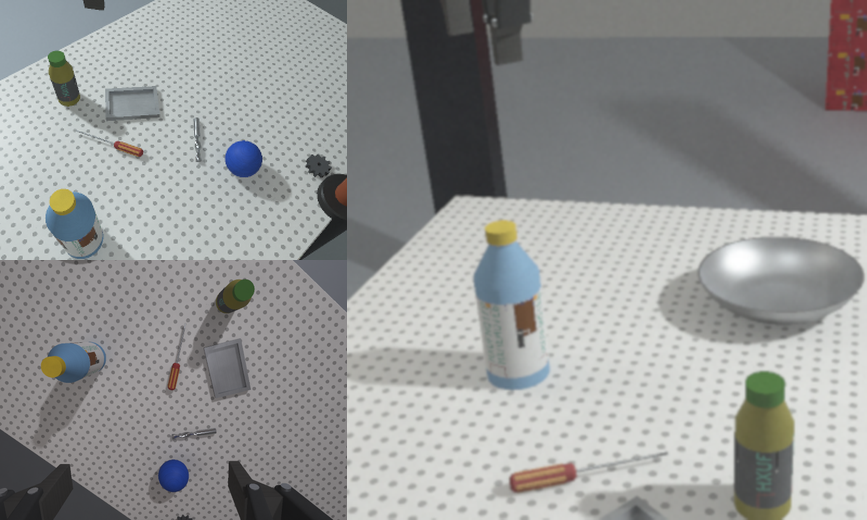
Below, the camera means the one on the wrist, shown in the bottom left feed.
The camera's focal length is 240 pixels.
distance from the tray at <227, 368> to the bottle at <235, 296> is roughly 16.8 cm
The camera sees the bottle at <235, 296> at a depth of 36.3 cm.
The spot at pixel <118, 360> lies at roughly 49.9 cm from the camera.
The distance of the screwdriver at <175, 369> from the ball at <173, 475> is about 21.7 cm.
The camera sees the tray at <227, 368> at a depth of 49.9 cm.
